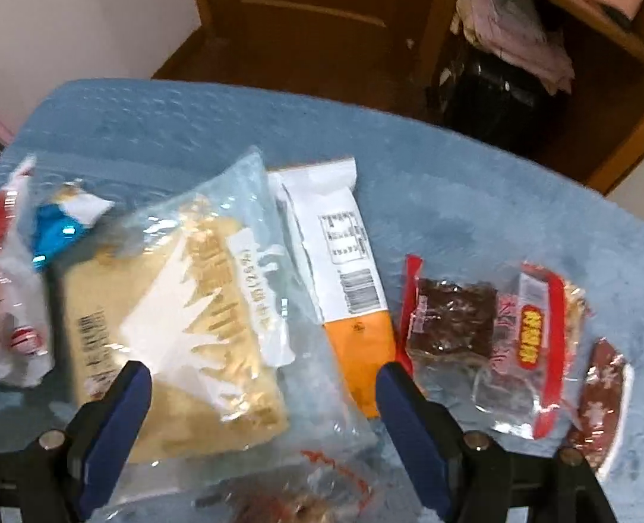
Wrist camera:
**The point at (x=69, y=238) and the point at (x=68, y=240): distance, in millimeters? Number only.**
1

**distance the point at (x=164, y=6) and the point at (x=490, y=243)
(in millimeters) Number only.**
1293

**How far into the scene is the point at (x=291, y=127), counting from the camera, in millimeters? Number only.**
218

